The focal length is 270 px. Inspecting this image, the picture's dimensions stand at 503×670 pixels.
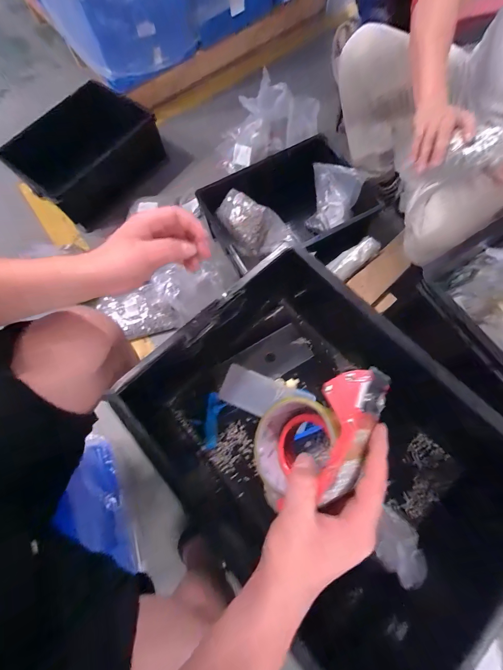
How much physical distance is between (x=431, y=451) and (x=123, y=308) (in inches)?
34.50

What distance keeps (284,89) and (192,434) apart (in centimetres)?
99.9

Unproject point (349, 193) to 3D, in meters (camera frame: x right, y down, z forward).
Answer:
(0.320, -0.464, 0.896)

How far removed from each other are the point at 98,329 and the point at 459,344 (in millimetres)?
726

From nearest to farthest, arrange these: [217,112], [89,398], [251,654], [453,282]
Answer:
[251,654]
[89,398]
[453,282]
[217,112]

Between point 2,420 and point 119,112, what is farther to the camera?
point 119,112

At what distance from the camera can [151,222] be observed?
0.303 m

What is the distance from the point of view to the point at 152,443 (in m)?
0.353

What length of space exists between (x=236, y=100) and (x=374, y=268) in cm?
99.1

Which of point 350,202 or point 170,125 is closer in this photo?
point 350,202

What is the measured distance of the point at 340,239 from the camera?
97.3 centimetres

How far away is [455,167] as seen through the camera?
0.471 metres

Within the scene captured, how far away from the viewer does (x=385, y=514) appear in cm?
44.6

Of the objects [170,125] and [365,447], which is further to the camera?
[170,125]

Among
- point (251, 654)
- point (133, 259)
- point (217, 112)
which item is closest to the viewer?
point (251, 654)

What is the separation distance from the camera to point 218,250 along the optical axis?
88.2 cm

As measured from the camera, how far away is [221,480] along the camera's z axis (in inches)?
18.50

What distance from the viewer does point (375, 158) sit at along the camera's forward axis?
889 millimetres

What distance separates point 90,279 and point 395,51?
880mm

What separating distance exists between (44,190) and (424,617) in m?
1.538

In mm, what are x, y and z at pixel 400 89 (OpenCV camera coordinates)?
(395, -652, 728)

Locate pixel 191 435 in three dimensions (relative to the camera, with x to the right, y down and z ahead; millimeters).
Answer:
(-107, 181, 490)

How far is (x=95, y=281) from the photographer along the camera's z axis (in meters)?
0.317
